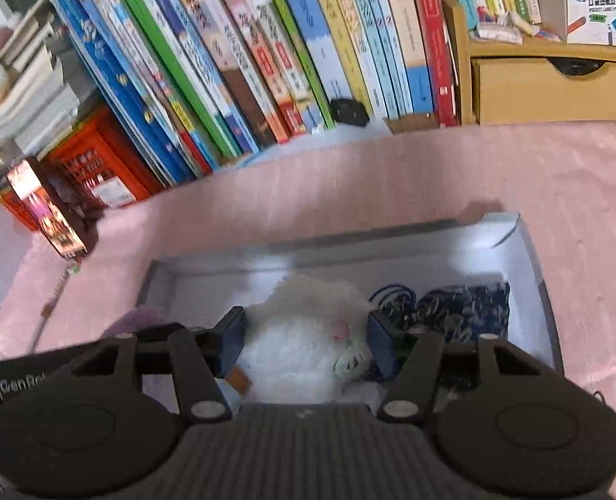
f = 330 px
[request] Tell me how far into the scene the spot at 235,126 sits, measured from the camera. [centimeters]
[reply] Around 36 centimeters
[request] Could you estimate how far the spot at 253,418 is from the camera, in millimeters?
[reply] Around 54 millimeters
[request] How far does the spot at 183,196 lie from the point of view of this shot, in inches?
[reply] Around 14 inches
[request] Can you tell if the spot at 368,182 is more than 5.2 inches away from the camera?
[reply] Yep
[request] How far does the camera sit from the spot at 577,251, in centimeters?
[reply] Around 19 centimeters
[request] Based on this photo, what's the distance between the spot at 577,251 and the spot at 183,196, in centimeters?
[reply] Around 40 centimeters
